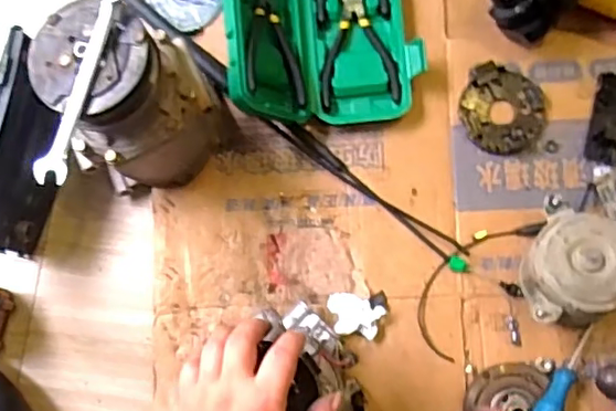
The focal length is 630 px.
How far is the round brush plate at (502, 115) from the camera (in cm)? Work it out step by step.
Edges: (502, 65), (502, 156)
True size ≈ 9.8 cm
Size in the image = 156 - 65 = 91 px
Distance from the camera = focal length * true size / size in the image = 630 * 9.8 / 91 = 67.8 cm
